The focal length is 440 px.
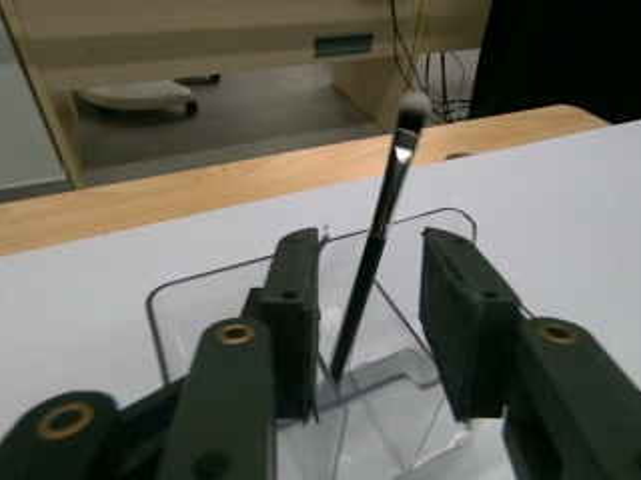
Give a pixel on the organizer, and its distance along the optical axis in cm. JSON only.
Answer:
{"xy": [179, 319], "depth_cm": 13.6}

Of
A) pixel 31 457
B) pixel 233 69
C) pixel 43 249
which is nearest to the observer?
pixel 31 457

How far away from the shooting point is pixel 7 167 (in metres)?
1.181

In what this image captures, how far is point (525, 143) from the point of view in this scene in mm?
494

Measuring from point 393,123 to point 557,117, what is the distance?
46.40 inches

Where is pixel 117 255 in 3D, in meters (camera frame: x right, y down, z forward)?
(-0.138, 0.010, 0.296)

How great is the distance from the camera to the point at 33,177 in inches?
48.44

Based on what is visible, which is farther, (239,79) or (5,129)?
(239,79)

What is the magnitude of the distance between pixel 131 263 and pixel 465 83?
6.206 feet

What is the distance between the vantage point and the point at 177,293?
0.137 meters

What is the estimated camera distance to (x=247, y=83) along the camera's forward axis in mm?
2024

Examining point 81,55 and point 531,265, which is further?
point 81,55

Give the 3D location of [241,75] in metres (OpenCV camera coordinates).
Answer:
(-0.380, -0.797, 2.088)

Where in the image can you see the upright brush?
[373, 251]

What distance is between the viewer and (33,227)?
1.113 feet

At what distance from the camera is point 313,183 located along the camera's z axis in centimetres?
40.8

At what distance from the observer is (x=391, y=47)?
1.489m

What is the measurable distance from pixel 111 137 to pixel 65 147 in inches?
14.67

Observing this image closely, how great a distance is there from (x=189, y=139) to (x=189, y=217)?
54.00 inches
